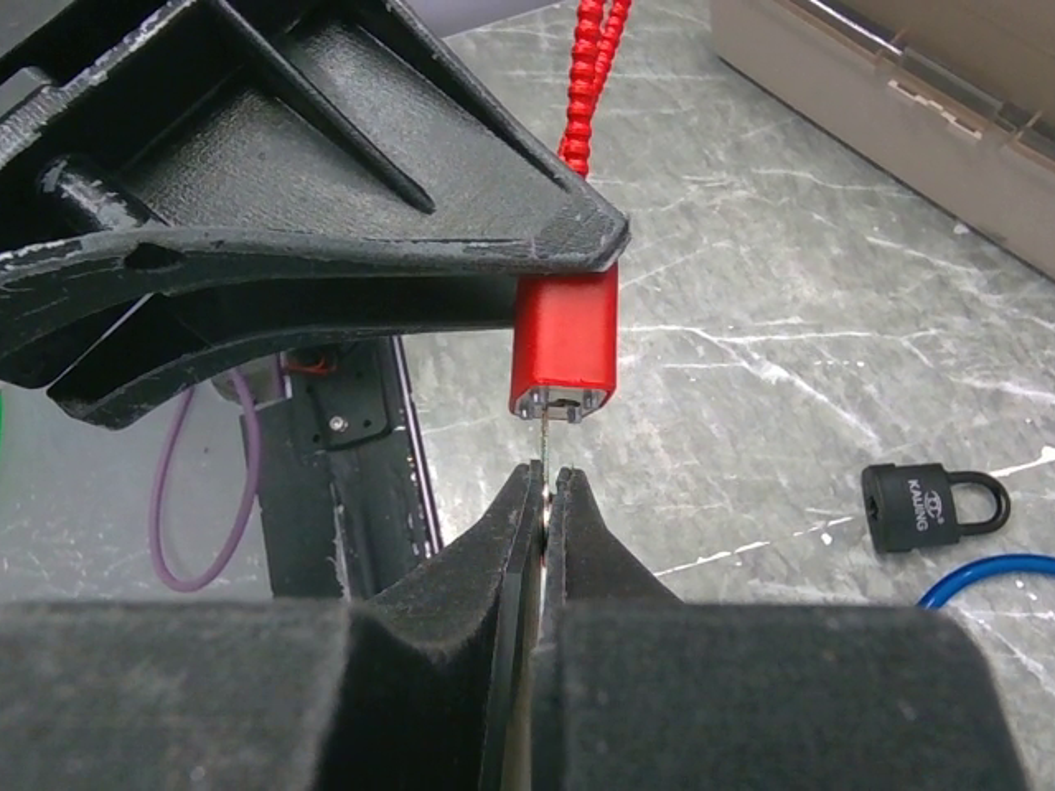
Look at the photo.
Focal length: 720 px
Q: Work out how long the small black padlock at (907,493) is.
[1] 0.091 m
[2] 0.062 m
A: [1] 0.091 m
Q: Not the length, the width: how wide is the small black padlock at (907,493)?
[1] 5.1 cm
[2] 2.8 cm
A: [1] 5.1 cm
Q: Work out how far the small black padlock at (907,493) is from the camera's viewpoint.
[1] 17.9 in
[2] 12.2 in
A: [1] 17.9 in
